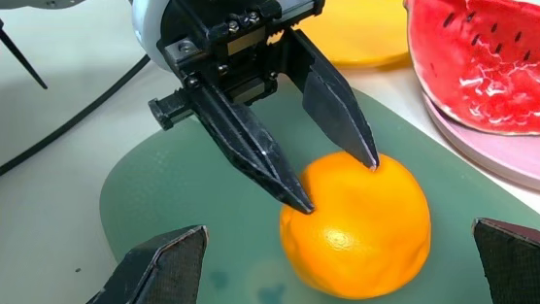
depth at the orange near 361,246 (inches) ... 6.1
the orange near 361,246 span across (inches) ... 2.6
